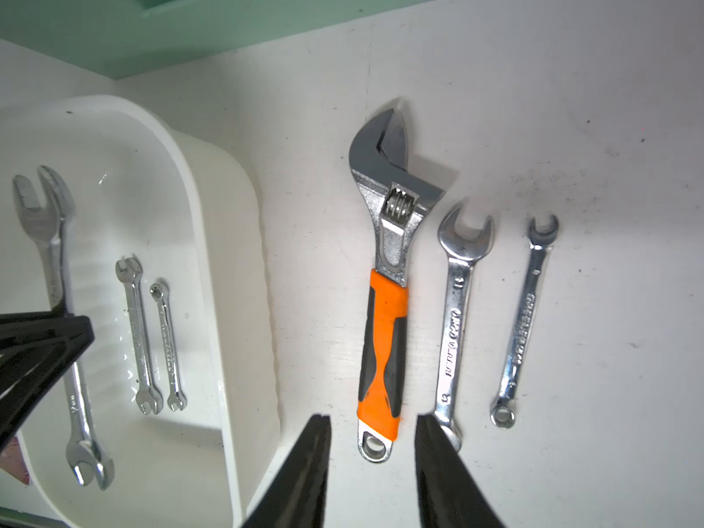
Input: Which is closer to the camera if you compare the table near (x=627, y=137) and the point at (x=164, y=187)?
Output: The table near (x=627, y=137)
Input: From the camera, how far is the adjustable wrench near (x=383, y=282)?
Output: 169 mm
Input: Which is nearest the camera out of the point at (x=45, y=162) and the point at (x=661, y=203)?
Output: The point at (x=661, y=203)
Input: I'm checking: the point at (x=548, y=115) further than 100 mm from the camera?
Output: Yes
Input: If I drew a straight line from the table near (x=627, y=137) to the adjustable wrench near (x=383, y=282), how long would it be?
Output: 136 mm
